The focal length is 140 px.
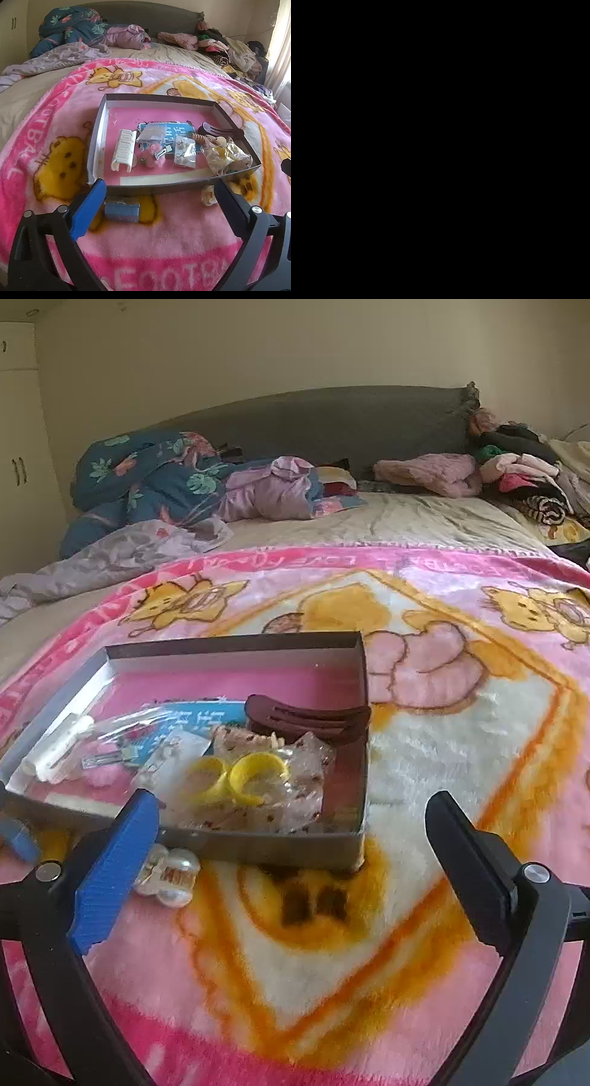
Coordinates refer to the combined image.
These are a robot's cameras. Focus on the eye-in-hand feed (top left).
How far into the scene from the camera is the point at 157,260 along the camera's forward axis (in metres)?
0.14

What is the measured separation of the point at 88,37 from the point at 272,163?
134.3cm

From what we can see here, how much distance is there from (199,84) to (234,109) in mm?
187

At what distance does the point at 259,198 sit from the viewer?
0.661ft

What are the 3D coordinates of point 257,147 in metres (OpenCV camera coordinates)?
(0.302, 0.007, 0.292)

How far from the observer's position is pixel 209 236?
161 millimetres

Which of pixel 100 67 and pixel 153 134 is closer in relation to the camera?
pixel 153 134

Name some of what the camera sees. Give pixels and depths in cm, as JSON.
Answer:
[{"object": "white comb", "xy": [124, 151], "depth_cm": 19.4}, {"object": "pink fluffy clip", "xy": [151, 153], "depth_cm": 20.8}, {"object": "shallow grey box", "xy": [159, 101], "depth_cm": 33.4}, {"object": "pink cartoon blanket", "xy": [170, 244], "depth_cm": 15.5}, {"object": "dark hair clip", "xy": [221, 131], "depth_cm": 28.3}, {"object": "small blue box", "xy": [122, 210], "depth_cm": 15.6}]

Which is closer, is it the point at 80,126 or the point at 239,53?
the point at 80,126

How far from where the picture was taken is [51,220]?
6.0 centimetres

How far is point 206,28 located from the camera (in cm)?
126.9

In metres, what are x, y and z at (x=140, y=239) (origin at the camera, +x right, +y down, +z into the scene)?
(-0.010, 0.125, 0.157)

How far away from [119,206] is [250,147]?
273 mm

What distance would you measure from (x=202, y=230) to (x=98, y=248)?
5.84 inches

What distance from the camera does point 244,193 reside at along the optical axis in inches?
8.27

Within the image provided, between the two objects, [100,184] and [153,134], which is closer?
[100,184]

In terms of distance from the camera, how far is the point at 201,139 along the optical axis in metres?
0.27

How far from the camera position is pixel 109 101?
0.32 metres
